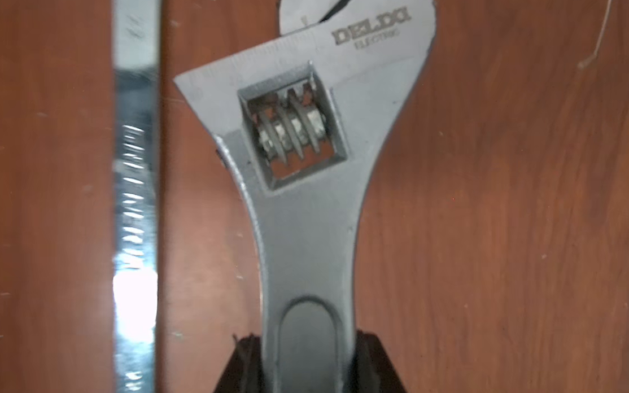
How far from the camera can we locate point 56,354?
0.569ft

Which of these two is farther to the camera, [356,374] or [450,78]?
[450,78]

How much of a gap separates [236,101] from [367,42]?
0.111 feet

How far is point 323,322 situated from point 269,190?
2.9 cm

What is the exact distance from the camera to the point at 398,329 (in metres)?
0.187

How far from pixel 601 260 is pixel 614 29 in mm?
103

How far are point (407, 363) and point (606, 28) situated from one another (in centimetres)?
17.3

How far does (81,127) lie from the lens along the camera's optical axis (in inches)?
6.02

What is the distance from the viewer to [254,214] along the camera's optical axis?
0.085m

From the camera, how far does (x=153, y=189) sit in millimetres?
157

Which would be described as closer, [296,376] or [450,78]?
[296,376]

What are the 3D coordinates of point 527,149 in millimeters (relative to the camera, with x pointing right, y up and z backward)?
(98, 21, -174)

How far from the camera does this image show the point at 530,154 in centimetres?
17.5

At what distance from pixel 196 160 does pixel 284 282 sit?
91 millimetres

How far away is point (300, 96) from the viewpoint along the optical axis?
3.52 inches

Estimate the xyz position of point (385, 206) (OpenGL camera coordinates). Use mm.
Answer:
(32, -3, -172)

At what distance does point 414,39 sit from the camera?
8.9 centimetres

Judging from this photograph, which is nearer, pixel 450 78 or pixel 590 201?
pixel 450 78

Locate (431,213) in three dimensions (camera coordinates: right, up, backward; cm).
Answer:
(5.3, -0.6, -17.5)

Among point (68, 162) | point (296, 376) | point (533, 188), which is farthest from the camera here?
point (533, 188)

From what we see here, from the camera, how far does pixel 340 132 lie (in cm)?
8.6

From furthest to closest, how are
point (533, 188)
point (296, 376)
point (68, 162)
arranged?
point (533, 188) → point (68, 162) → point (296, 376)
